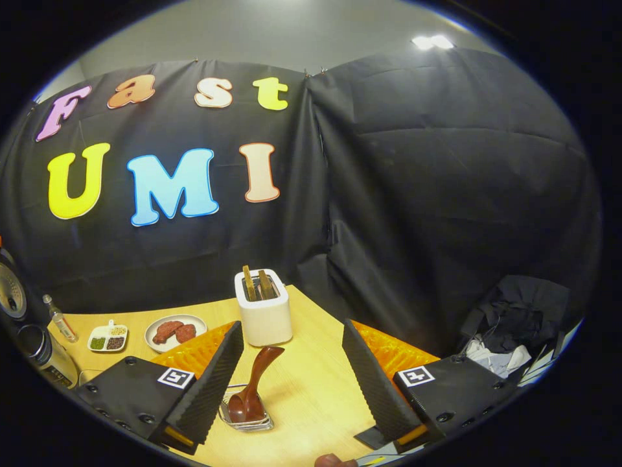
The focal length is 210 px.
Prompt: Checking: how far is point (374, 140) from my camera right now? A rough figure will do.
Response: 844 mm

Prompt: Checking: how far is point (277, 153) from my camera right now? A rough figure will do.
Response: 954 mm

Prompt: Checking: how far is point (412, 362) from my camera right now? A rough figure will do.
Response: 77 mm

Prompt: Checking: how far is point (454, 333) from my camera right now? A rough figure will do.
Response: 641 mm

